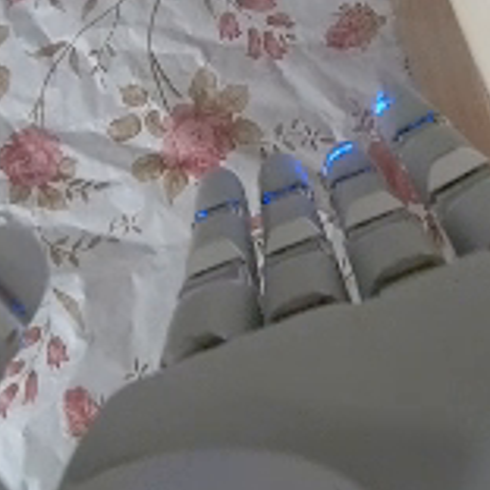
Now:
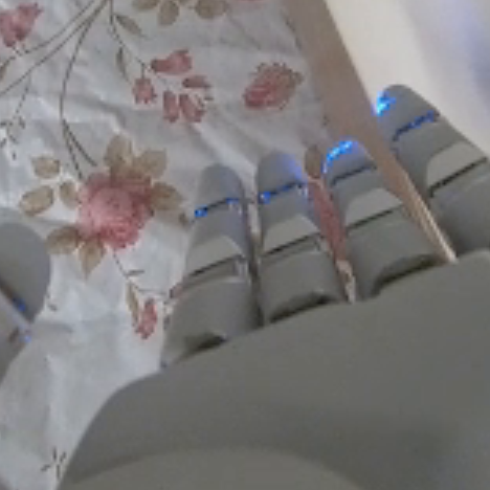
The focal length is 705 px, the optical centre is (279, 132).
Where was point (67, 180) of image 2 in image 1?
[153, 110]
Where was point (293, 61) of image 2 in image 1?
[376, 2]
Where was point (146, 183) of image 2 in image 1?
[228, 117]
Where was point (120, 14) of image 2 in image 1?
out of view
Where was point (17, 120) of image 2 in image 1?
[107, 49]
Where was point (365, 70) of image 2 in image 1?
[466, 20]
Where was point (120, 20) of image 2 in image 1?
out of view
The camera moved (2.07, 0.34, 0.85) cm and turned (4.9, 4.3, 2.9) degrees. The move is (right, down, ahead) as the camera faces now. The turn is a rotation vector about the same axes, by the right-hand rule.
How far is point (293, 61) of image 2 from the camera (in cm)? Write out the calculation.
Match in image 1: (376, 2)
Lens distortion: small, but non-square pixels can throw off triangulation
Depth by eye ≈ 54.9 cm
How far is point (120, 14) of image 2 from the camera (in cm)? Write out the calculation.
Match in image 1: out of view, so can't triangulate
Depth by eye ≈ 53.9 cm
